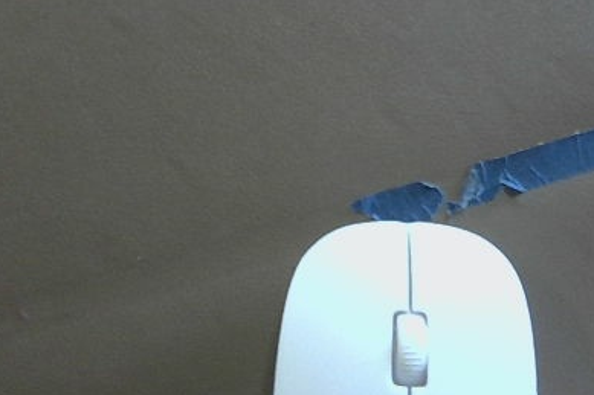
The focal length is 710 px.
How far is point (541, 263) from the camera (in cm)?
17.6
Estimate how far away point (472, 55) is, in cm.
17.9
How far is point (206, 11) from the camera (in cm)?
17.5
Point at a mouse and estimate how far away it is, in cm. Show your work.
Location: (406, 382)
Edge pixels: (275, 372), (535, 372)
Size in the image = 535 − 275 = 260 px
Physical size ≈ 5.6 cm
Depth = focal length × physical size / size in the image = 710 × 5.6 / 260 = 15.3 cm
